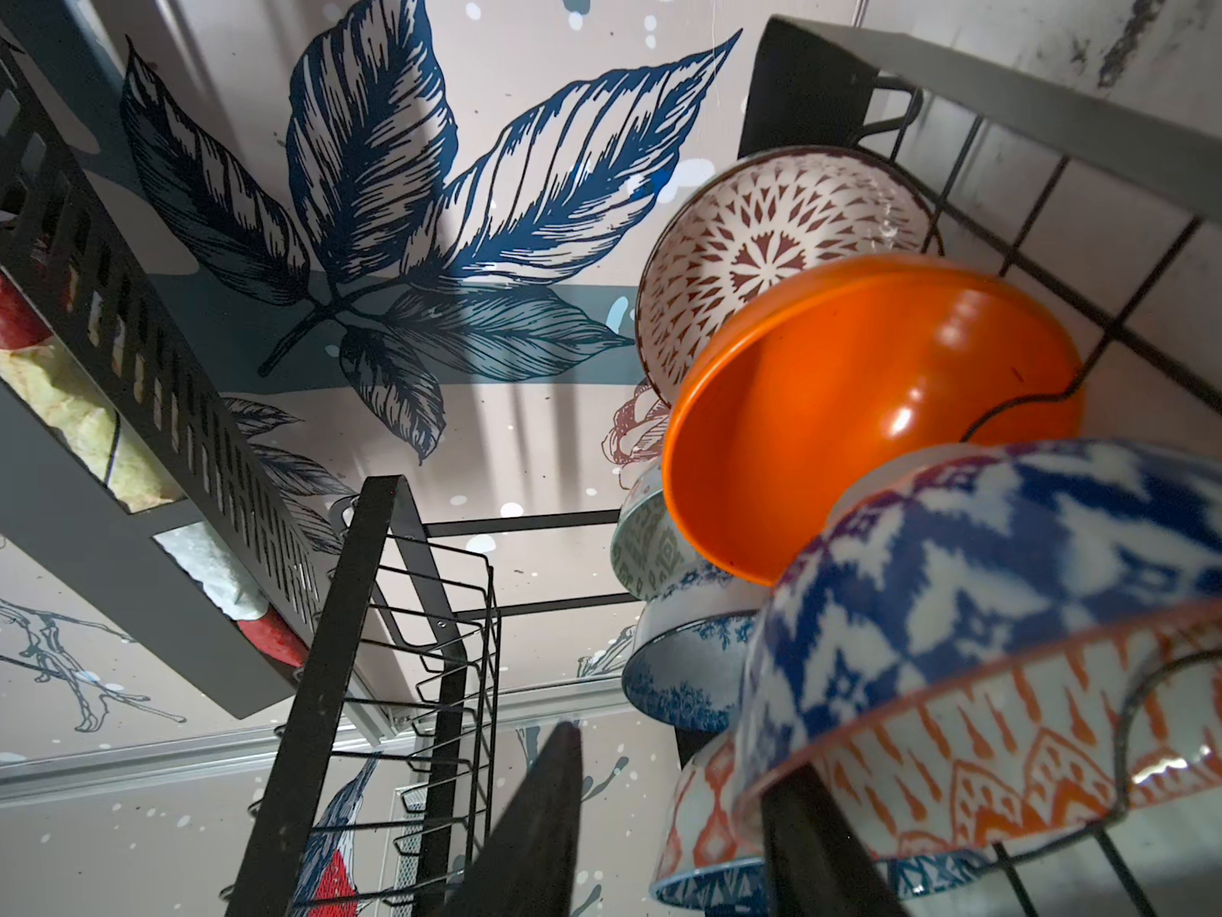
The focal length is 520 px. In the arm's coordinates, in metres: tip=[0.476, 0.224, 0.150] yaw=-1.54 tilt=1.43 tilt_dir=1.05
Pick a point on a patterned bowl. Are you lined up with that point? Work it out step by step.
Patterned bowl: at (695, 685)
Going straight down, the gripper lands at: (1177, 697)
Gap right in the image ≈ -0.163 m
Gap up in the image ≈ -0.046 m, ignoring height (the point only appears above the landing spot because of the viewpoint)
Image right, in the arm's axes = (cos(yaw), sin(yaw)) = (cos(-1.54), sin(-1.54)) = (0.031, -1.000)
Image up, in the arm's axes = (-sin(yaw), cos(yaw)) = (1.000, 0.031)
Move = gap right × image right + gap up × image up = -0.163 × (0.031, -1.000) + (-0.046) × (1.000, 0.031) = (-0.051, 0.162) m
New position = tip + move = (0.476, 0.224) + (-0.051, 0.162) = (0.425, 0.386) m
Length of the move = √((-0.051)² + 0.162²) = 0.170 m
Lined up (within 0.02 m)? 0.170 ≥ 0.02, so no
